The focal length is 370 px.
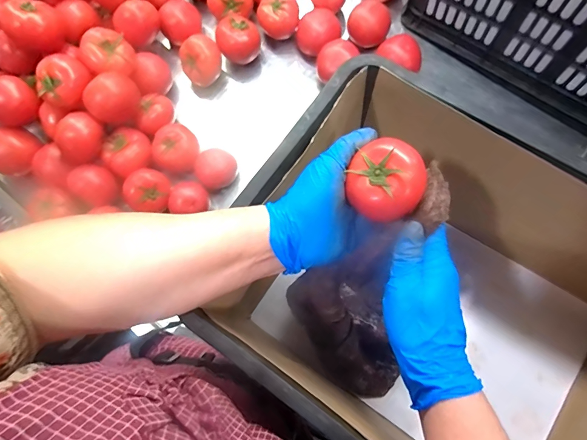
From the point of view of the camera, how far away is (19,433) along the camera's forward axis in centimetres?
18.6

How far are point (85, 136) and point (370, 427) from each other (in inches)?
22.90

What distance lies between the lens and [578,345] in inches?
19.89

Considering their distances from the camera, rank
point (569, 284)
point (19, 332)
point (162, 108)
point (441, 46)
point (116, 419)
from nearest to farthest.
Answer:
point (116, 419) → point (19, 332) → point (569, 284) → point (162, 108) → point (441, 46)

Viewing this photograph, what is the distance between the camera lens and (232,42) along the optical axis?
64.8 cm

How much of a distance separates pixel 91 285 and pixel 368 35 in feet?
1.978

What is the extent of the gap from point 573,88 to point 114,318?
2.368 feet

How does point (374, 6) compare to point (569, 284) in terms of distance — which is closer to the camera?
point (569, 284)

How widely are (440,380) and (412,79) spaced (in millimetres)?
285

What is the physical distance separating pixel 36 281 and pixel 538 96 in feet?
2.490

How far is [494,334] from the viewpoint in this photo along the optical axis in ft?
1.746

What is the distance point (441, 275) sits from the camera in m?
0.288

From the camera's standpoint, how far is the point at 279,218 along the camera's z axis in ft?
0.990

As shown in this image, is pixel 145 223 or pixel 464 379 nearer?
pixel 464 379

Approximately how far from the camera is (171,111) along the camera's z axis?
636 mm

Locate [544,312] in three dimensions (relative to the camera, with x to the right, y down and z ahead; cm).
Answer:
(36.5, 13.5, 52.4)

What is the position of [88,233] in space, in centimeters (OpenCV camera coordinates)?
(-15.3, 1.0, 28.2)

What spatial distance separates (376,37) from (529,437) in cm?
65.7

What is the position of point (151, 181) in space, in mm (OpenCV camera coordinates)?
(-220, -59, 586)

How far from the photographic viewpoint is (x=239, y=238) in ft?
0.978

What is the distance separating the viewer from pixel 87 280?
26.8 centimetres

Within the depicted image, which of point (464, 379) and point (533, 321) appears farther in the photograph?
point (533, 321)

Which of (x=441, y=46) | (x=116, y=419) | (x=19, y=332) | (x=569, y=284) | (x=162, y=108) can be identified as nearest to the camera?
(x=116, y=419)
